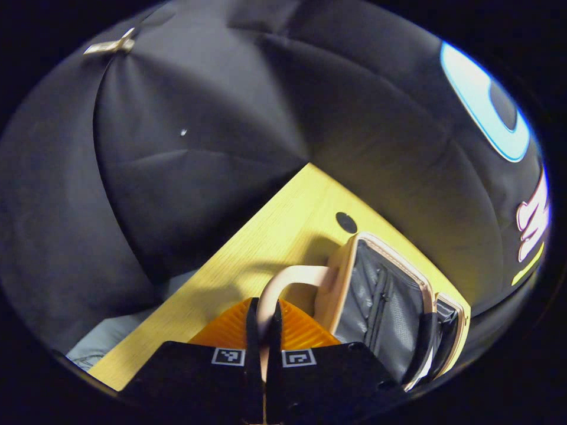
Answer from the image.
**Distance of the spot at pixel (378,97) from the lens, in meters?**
0.246 meters.

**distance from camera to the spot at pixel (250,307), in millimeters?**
117 millimeters.

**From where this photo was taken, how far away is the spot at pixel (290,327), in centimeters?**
9.4 centimeters.

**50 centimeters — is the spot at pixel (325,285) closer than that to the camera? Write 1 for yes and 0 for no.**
1

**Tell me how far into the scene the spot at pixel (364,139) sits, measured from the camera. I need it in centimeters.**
34.1 centimeters.

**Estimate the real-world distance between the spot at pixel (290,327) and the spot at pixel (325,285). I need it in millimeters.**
108 millimeters.

